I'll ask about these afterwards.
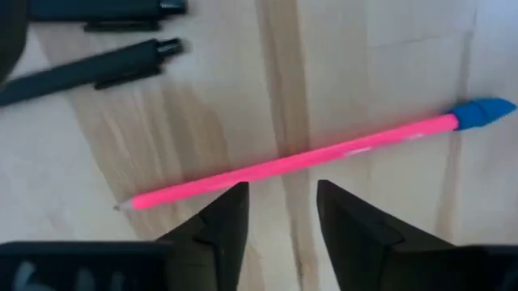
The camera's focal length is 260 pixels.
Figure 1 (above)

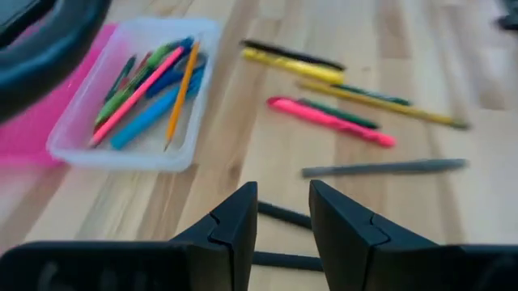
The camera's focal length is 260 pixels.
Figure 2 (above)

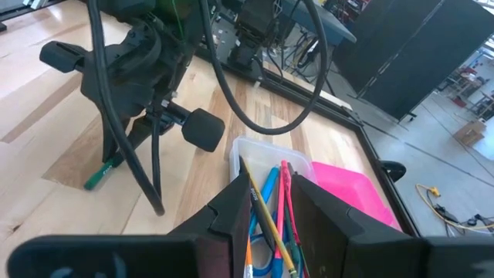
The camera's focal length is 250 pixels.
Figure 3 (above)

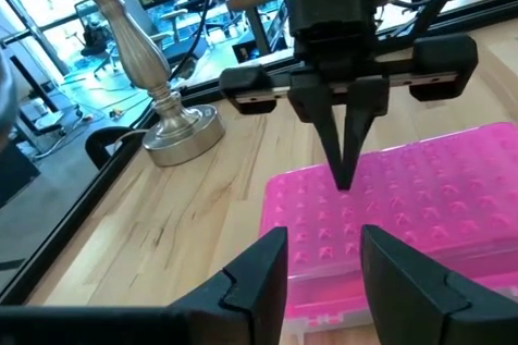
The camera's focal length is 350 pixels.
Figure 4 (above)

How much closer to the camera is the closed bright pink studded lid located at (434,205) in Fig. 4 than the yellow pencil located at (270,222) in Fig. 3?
7.4 cm.
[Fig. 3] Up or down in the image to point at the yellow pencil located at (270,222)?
Down.
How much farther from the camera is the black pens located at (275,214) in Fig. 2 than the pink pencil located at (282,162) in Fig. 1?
10.1 cm.
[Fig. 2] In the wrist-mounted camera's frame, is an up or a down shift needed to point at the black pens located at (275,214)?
Down.
